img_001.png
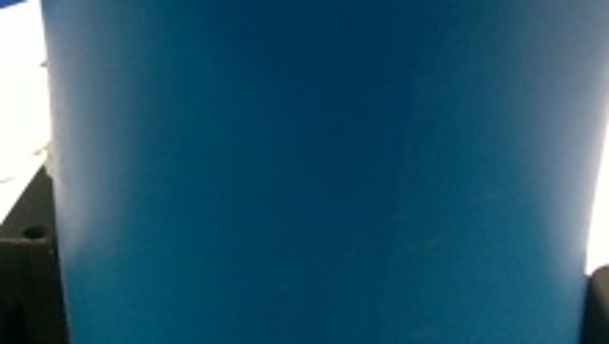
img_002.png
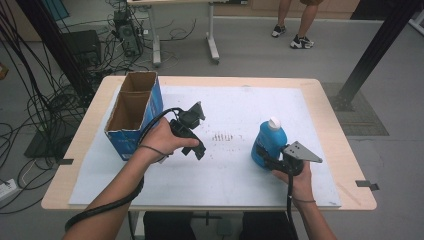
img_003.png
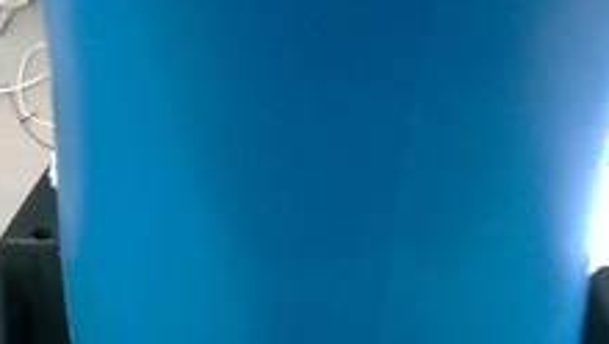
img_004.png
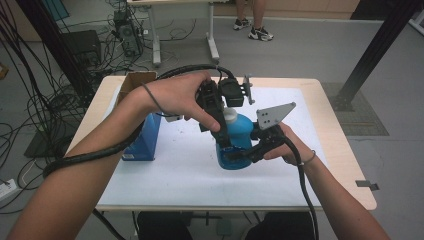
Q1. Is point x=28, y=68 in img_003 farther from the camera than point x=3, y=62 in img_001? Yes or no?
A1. Yes

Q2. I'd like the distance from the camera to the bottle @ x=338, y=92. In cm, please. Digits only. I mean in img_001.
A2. 4

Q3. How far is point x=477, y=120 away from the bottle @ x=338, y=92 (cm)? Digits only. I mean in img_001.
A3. 1

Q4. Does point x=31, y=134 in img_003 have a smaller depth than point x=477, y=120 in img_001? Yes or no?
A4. No

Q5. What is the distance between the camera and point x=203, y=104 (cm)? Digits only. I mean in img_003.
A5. 5

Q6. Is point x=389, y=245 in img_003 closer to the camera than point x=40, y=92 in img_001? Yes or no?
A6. Yes

